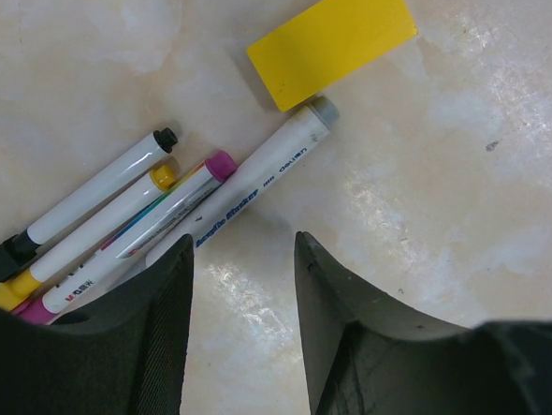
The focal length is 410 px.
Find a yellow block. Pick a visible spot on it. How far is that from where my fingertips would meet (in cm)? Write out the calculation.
Where the fingertips would meet: at (247, 243), depth ≈ 14.9 cm
Yellow block: at (357, 23), depth ≈ 12.7 cm
Forward = object depth - fingertip depth = 12.7 - 14.9 = -2.2 cm
Right of the fingertips ≈ 3.5 cm
Down from the fingertips ≈ -7.2 cm
Total distance = √(forward² + right² + down²) = √((-2.2)² + 3.5² + (-7.2)²) = 8.3 cm
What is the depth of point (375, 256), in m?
0.158
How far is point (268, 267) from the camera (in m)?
0.164
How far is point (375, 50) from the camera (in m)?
0.129
